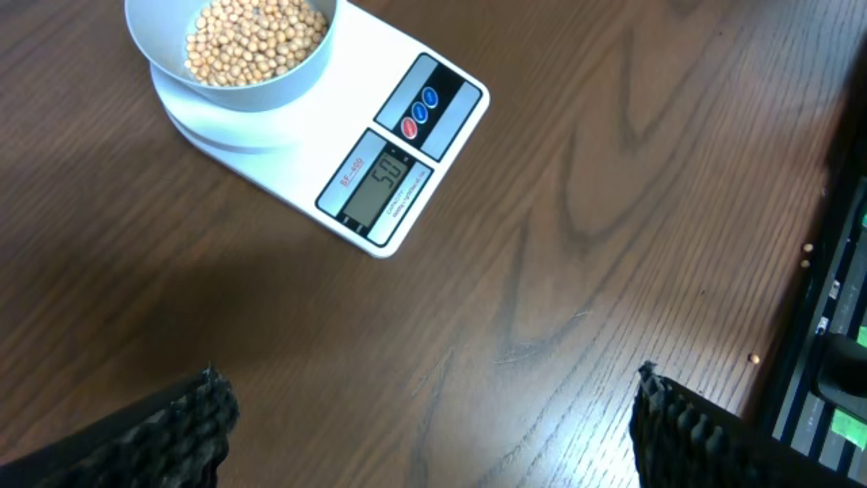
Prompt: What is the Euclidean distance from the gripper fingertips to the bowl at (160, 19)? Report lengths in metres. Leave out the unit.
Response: 0.289

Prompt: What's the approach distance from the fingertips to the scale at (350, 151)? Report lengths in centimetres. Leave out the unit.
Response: 22.8

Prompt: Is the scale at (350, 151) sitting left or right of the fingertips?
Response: left

